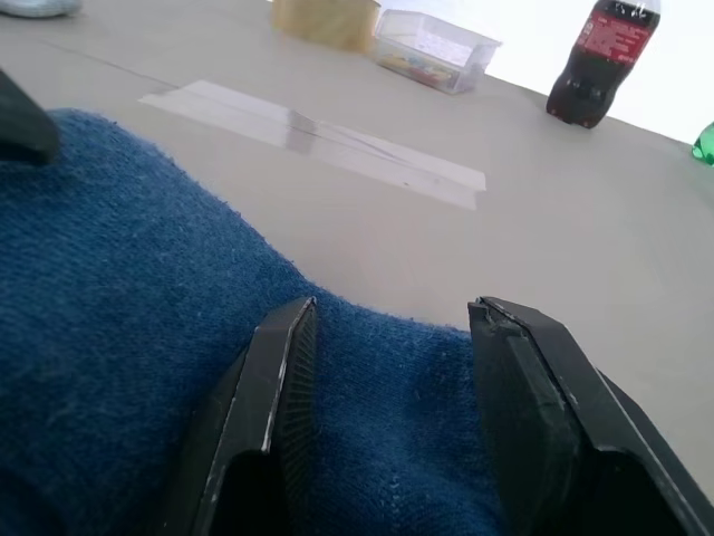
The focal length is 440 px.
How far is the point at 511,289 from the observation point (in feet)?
0.495

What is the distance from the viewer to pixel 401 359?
0.342 feet

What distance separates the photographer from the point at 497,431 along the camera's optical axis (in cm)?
7.7

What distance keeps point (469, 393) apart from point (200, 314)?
0.061 metres

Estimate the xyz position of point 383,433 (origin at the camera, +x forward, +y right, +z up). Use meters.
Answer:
(0.091, 0.006, -0.034)

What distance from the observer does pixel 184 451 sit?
0.191 ft

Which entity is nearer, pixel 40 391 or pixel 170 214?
pixel 40 391

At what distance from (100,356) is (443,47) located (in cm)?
42.4

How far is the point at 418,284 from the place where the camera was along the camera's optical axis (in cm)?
13.9

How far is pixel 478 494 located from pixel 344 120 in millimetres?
215

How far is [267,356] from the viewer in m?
0.071

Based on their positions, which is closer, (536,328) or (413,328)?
(536,328)

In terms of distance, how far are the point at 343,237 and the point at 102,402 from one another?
95mm

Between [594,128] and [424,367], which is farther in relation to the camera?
[594,128]

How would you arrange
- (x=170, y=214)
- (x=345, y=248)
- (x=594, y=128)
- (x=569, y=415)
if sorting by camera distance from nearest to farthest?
(x=569, y=415) < (x=170, y=214) < (x=345, y=248) < (x=594, y=128)

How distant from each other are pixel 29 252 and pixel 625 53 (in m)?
0.478

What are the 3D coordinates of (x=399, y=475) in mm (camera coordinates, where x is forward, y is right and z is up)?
(82, 9, -39)

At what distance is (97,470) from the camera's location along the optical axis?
0.063 m

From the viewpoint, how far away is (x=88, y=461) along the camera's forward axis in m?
0.062

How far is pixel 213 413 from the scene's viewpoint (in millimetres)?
62

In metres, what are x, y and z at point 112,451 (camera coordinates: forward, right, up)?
(0.064, -0.035, -0.027)

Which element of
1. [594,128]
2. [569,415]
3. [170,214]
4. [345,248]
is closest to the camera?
[569,415]
